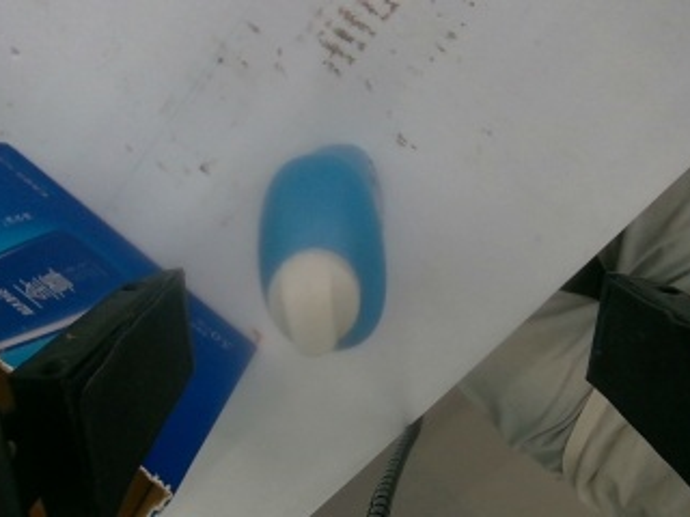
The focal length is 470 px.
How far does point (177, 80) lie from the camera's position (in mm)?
329

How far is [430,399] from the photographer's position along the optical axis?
0.38 metres

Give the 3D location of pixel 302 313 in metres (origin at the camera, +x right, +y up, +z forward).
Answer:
(-0.014, -0.019, 0.158)

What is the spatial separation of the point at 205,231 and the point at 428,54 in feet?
0.67

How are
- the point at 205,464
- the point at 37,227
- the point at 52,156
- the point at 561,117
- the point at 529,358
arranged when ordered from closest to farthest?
the point at 37,227, the point at 561,117, the point at 52,156, the point at 205,464, the point at 529,358

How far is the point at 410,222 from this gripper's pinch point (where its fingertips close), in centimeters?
23.8

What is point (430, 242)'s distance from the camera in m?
0.35

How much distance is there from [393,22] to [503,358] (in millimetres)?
353

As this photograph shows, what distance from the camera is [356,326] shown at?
0.18 m

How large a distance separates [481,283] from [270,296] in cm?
22.7

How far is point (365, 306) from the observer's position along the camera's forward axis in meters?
0.18

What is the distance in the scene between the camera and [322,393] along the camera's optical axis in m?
0.39

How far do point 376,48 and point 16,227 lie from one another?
256mm

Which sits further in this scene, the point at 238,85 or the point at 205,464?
the point at 205,464

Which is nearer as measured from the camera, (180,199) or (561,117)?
(561,117)

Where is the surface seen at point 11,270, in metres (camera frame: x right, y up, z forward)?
(-0.184, -0.007, 0.256)

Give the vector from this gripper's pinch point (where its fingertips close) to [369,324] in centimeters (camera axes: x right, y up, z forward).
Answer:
(0.1, -2.0, 8.1)

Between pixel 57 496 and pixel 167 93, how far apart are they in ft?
1.04

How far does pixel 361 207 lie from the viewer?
0.19 m

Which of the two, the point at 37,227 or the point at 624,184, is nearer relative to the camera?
the point at 37,227

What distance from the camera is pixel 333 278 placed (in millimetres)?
161

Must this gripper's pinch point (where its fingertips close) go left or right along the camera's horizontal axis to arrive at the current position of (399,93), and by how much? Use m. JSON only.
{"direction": "right", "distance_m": 0.029}

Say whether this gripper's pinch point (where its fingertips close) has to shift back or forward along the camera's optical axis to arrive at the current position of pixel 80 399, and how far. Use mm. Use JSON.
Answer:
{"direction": "back", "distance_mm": 52}

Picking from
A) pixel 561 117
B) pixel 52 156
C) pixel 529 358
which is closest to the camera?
pixel 561 117

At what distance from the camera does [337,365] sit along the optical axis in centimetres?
37.9

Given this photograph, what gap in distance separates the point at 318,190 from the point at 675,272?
0.46 m

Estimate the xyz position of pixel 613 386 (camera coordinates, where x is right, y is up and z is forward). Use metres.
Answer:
(0.053, -0.025, 0.092)
